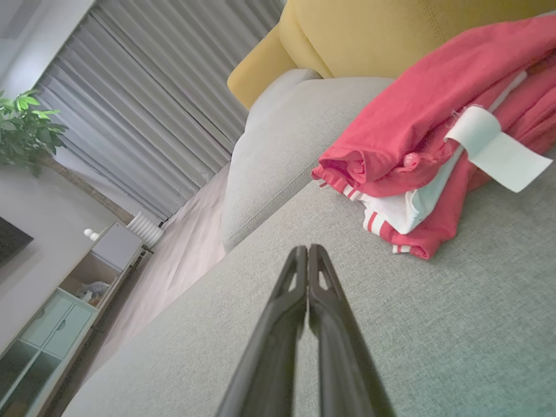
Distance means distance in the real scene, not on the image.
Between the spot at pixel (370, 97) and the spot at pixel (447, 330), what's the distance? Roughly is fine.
55cm

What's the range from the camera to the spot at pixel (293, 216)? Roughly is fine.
36cm

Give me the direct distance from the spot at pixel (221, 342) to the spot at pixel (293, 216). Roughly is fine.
17cm

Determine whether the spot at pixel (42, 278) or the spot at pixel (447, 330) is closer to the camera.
the spot at pixel (447, 330)

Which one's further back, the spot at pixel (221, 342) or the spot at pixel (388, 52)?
the spot at pixel (388, 52)

